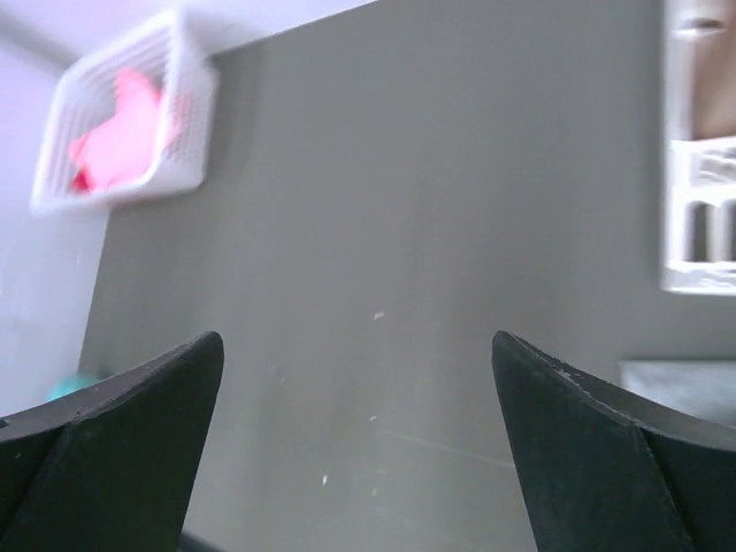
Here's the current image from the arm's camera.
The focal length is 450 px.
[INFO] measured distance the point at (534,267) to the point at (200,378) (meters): 0.350
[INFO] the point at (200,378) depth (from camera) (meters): 0.127
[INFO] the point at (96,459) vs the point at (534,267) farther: point at (534,267)
